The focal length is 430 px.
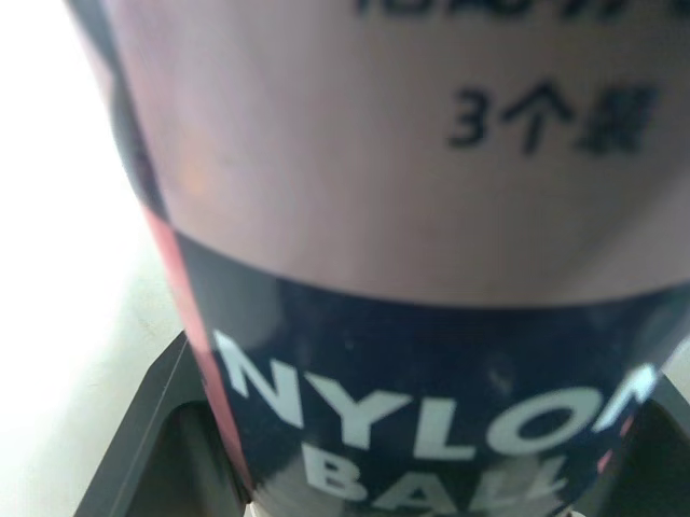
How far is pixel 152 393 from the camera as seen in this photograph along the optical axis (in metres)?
0.06

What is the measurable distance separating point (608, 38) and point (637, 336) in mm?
32

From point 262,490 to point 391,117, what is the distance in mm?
59

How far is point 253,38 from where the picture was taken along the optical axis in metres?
0.03

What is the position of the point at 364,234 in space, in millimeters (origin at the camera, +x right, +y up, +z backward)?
(2, 2, -39)

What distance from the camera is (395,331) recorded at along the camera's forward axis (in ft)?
0.14

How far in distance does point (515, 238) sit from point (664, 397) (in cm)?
4.7

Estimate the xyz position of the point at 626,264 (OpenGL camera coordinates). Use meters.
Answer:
(0.026, -0.001, -0.039)

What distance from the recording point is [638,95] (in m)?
0.03

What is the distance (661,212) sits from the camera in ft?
0.12

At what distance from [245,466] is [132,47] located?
2.22 inches

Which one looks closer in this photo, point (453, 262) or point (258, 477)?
point (453, 262)

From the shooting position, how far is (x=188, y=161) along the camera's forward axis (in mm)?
41

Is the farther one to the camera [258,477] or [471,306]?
[258,477]

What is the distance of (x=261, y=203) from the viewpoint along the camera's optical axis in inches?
1.58

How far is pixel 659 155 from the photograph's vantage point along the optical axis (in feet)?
0.11

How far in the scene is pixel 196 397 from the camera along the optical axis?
0.202 ft

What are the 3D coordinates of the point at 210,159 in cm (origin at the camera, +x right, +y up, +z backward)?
(-1.3, 0.9, -4.0)

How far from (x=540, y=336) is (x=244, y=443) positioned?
0.04m

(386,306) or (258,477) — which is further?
(258,477)
